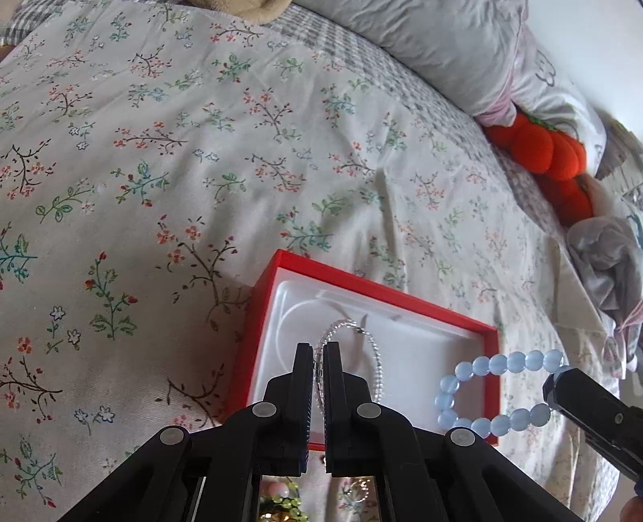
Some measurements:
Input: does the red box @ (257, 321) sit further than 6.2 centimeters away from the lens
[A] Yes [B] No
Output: A
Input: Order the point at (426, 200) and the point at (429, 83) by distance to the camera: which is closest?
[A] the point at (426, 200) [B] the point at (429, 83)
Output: A
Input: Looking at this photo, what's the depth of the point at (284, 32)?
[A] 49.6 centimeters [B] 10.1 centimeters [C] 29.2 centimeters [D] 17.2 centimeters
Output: C
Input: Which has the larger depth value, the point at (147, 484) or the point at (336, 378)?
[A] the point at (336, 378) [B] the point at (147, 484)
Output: A
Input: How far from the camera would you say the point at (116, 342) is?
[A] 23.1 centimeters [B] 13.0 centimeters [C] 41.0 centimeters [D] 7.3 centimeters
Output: B
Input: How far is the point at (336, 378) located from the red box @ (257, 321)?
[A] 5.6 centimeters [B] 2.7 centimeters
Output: A
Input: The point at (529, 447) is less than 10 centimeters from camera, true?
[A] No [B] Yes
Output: A
